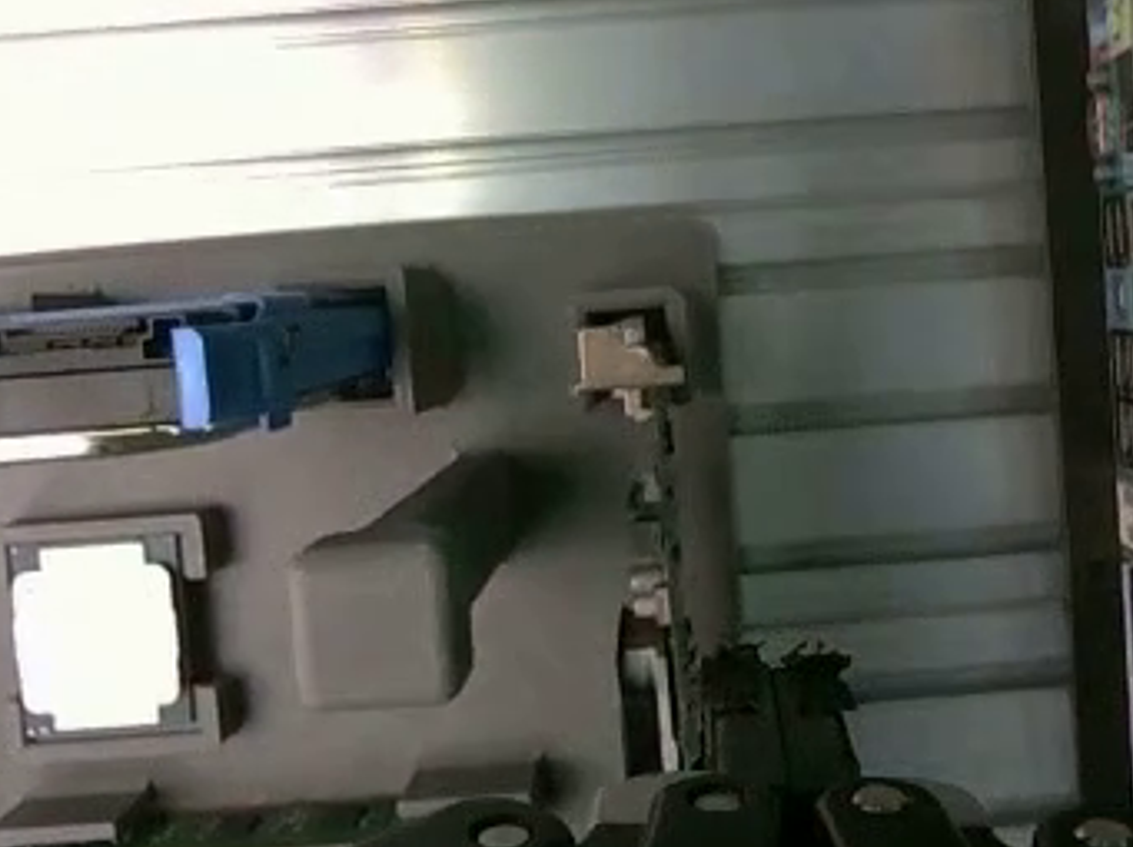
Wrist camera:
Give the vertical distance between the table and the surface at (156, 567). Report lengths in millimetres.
Approx. 21 millimeters
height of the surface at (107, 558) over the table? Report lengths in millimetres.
Approx. 21 millimeters
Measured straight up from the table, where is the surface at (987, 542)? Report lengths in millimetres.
Approx. 0 millimeters
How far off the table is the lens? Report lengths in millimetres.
Approx. 369 millimeters
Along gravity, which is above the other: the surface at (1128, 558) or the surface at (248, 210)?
The surface at (1128, 558)
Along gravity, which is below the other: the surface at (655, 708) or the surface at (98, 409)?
The surface at (655, 708)
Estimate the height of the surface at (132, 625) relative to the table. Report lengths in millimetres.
Approx. 22 millimeters
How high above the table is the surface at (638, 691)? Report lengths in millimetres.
Approx. 78 millimeters
